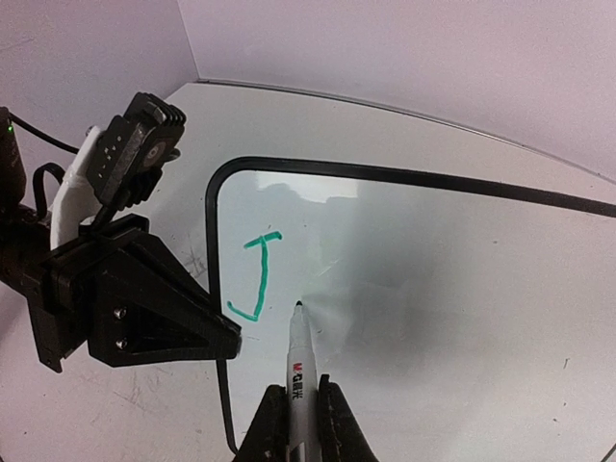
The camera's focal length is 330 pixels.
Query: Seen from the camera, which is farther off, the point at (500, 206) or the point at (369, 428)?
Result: point at (369, 428)
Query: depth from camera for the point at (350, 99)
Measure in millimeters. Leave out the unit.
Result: 574
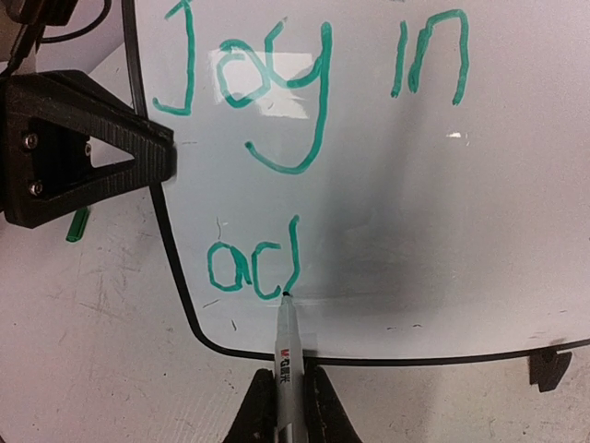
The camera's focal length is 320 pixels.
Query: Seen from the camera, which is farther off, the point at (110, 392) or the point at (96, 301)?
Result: point at (96, 301)
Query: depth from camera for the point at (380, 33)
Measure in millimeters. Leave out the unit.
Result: 88
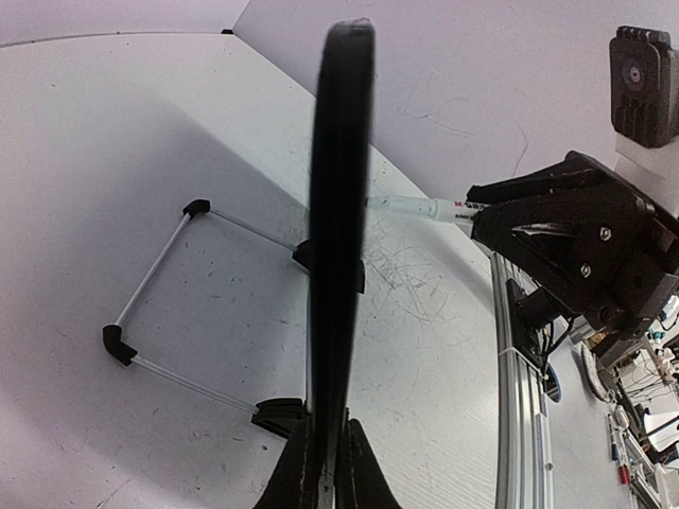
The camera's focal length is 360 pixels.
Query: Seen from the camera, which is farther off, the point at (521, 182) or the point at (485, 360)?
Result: point at (485, 360)
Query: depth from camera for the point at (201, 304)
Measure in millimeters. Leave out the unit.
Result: 240
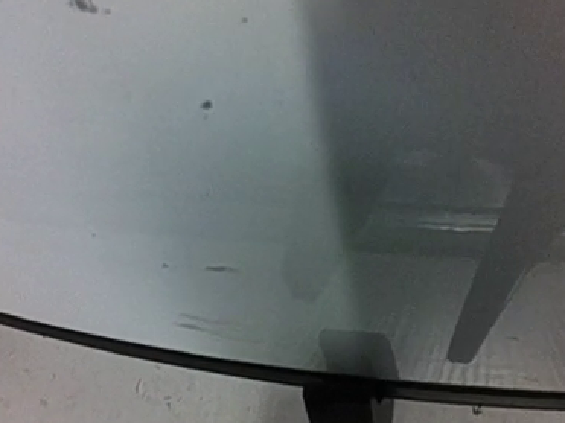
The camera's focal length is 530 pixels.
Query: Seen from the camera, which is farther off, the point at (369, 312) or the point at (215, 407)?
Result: point at (215, 407)
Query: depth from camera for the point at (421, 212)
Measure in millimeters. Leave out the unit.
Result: 64
